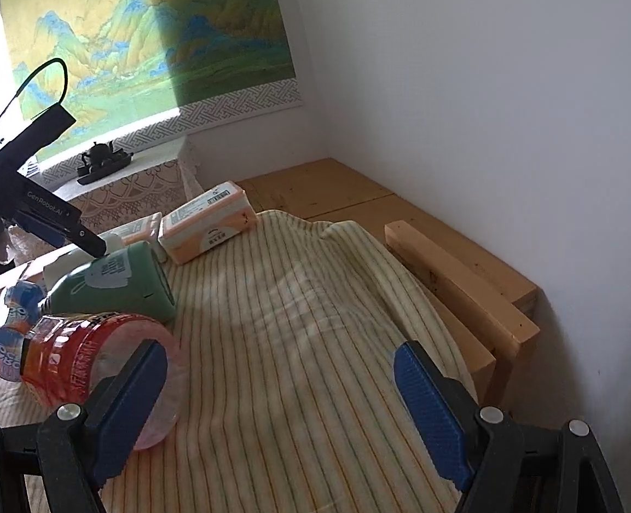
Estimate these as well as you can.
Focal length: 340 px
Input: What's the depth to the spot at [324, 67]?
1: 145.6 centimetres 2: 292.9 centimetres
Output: 1
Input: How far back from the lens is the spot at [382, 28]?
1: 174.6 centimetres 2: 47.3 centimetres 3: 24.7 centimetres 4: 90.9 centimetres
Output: 4
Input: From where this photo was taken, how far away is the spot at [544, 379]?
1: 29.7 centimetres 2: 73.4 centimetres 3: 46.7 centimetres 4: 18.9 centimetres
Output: 2
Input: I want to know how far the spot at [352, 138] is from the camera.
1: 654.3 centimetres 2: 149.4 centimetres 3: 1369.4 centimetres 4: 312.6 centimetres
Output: 2
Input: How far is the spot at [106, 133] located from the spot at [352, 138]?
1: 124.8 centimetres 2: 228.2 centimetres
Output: 1
